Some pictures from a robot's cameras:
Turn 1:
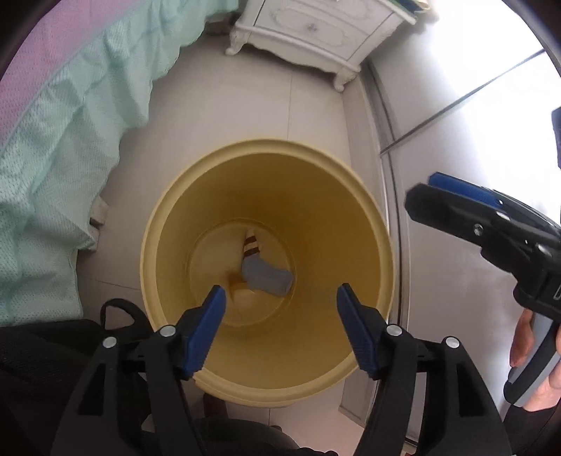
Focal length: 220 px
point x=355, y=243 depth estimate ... 30.3 cm.
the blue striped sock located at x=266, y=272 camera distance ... 44.7 cm.
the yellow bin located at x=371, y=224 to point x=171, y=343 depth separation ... 20.3 cm.
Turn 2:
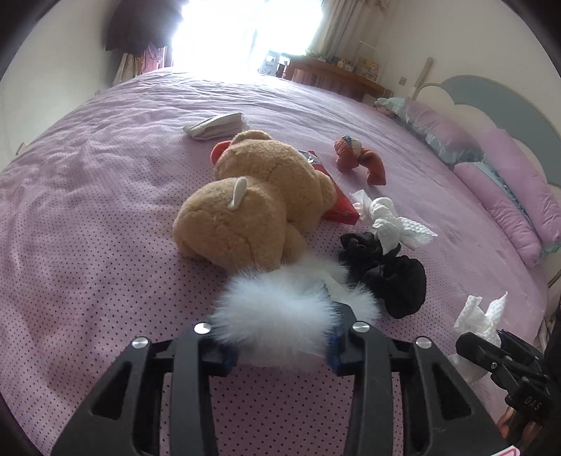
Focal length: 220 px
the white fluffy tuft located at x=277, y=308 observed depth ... 8.3 cm.
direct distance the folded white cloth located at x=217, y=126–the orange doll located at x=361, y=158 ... 19.3 cm.
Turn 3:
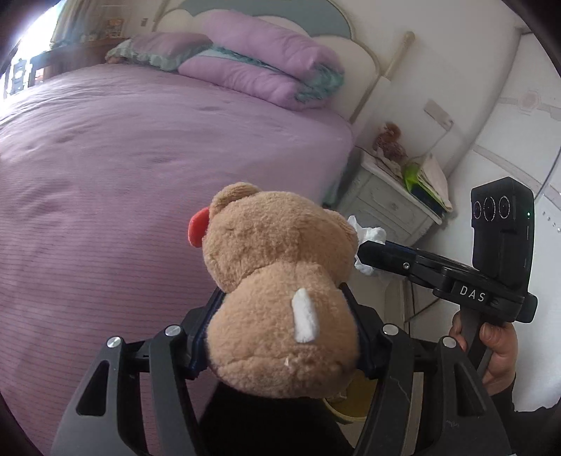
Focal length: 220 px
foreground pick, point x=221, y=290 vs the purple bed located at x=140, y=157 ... Point x=221, y=290.
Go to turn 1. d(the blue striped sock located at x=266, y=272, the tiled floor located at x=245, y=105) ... 46.5 cm.
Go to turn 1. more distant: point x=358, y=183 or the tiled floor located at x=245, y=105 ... The tiled floor located at x=245, y=105.
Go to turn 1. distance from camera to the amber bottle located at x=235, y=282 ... 43.0 cm.
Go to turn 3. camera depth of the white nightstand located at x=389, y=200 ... 89.3 cm.
